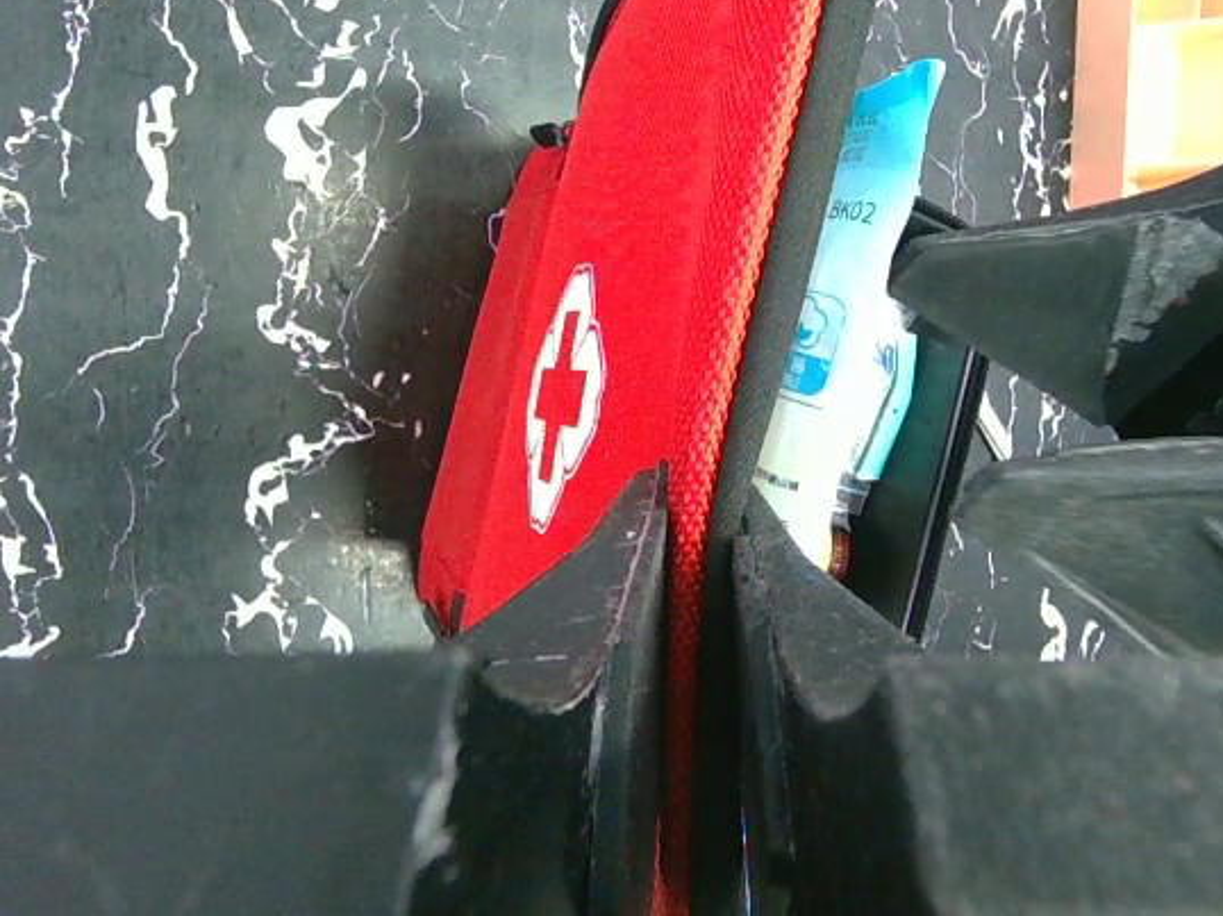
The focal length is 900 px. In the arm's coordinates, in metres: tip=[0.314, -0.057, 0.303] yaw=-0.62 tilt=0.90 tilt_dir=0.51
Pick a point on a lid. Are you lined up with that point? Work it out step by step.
Lid: pixel (683, 212)
Going straight down, the gripper lands at: (414, 372)
Error right in the image ≈ -0.006 m (measured parallel to the ground, though from here the point appears right of the landing spot)
Error up in the image ≈ 0.045 m
Image right, in the arm's axes = (cos(yaw), sin(yaw)) = (cos(-0.62), sin(-0.62)) = (0.814, -0.581)
Image up, in the arm's axes = (-sin(yaw), cos(yaw)) = (0.581, 0.814)
Move = error right × image right + error up × image up = -0.006 × (0.814, -0.581) + 0.045 × (0.581, 0.814) = (0.021, 0.040) m
Goal = tip + move = (0.314, -0.057) + (0.021, 0.040) = (0.335, -0.017) m
Distance to move = √(0.021² + 0.040²) = 0.045 m
Lined up (within 0.02 m)? 0.045 ≥ 0.02, so no
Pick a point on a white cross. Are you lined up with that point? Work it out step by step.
White cross: pixel (564, 392)
Going straight down, the gripper lands at: (414, 372)
Error right in the image ≈ -0.009 m (measured parallel to the ground, though from here the point appears right of the landing spot)
Error up in the image ≈ 0.013 m (measured parallel to the ground, though from here the point appears below the landing spot)
Image right, in the arm's axes = (cos(yaw), sin(yaw)) = (cos(-0.62), sin(-0.62)) = (0.814, -0.581)
Image up, in the arm's axes = (-sin(yaw), cos(yaw)) = (0.581, 0.814)
Move = error right × image right + error up × image up = -0.009 × (0.814, -0.581) + 0.013 × (0.581, 0.814) = (0.000, 0.016) m
Goal = tip + move = (0.314, -0.057) + (0.000, 0.016) = (0.314, -0.041) m
Distance to move = √(0.000² + 0.016²) = 0.016 m
Lined up (within 0.02 m)? 0.016 < 0.02, so yes
